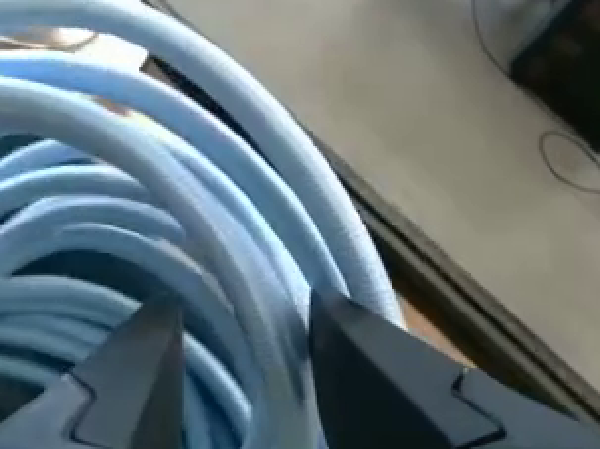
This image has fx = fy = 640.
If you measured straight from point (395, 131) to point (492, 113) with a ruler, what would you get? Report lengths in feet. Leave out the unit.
1.6
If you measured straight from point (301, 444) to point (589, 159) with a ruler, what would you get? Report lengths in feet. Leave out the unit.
8.4
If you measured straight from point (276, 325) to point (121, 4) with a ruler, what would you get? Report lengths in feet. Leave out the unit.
0.2
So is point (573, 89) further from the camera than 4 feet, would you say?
yes
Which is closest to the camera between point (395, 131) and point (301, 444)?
point (301, 444)
